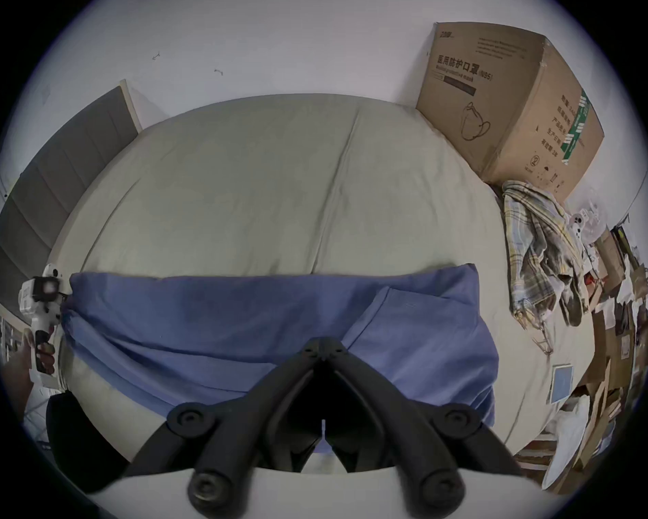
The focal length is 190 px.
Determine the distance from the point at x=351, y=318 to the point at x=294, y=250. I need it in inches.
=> 4.0 in
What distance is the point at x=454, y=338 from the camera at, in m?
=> 0.174 m
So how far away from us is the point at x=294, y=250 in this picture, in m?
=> 0.230 m
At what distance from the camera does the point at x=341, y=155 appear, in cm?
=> 34.7 cm
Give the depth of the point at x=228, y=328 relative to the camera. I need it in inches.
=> 6.9 in
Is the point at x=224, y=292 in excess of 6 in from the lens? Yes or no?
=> yes
